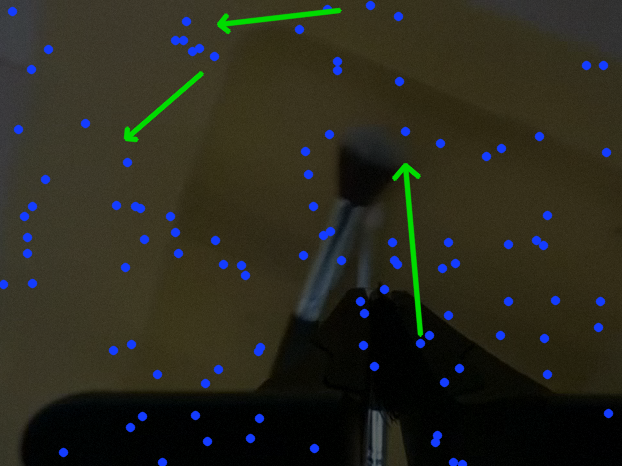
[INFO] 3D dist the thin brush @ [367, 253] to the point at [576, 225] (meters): 0.072
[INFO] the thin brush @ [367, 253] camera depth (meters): 0.157
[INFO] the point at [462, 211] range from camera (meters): 0.145
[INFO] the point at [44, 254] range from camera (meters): 0.211
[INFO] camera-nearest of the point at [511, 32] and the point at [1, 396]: point at [511, 32]
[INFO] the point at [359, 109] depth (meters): 0.149
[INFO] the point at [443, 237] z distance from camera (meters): 0.148
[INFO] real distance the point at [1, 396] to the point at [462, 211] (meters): 0.264
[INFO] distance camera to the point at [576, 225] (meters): 0.134
